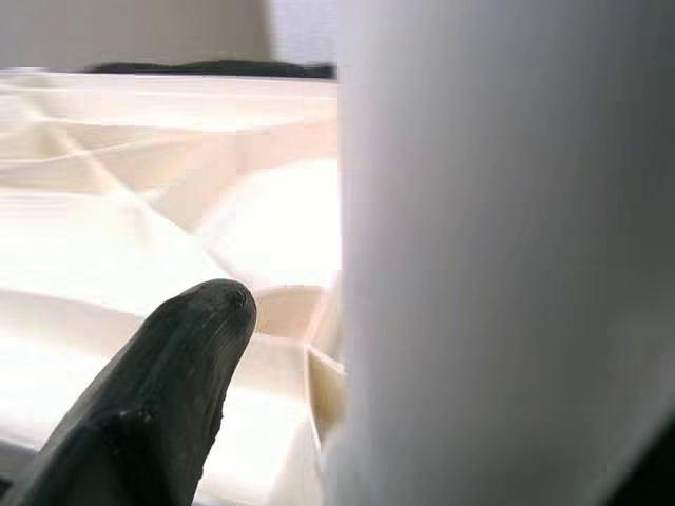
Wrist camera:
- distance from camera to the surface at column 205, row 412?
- 7.2 cm
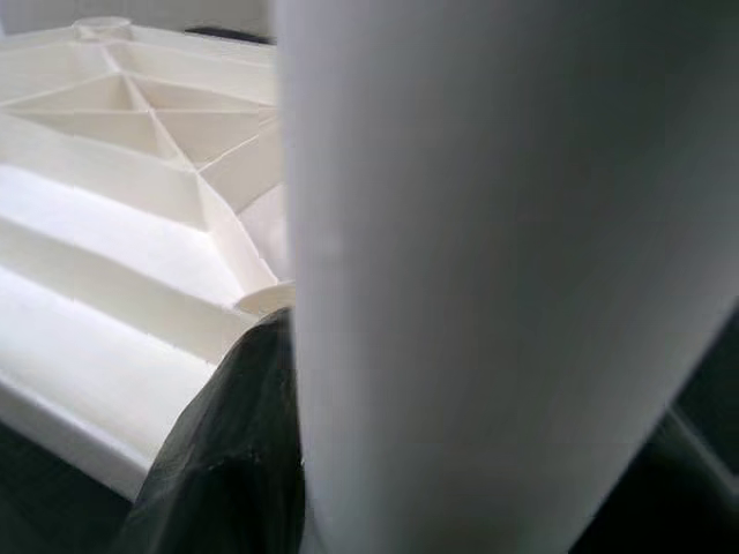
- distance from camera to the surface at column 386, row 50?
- 5.1 cm
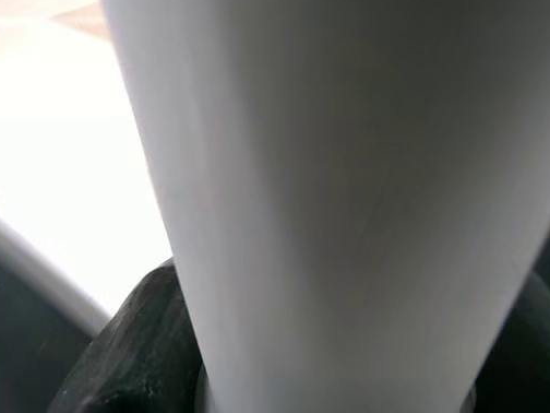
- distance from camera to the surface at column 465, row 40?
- 4.3 cm
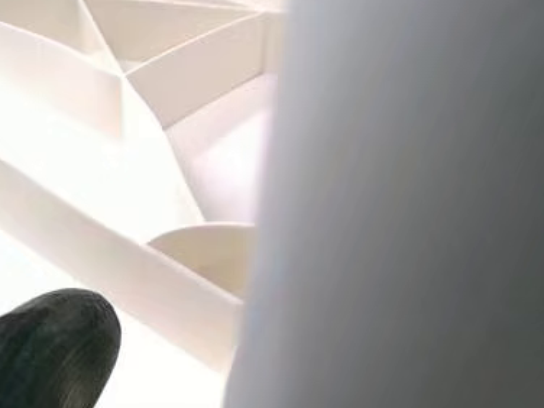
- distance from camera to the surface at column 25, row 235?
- 13.8 cm
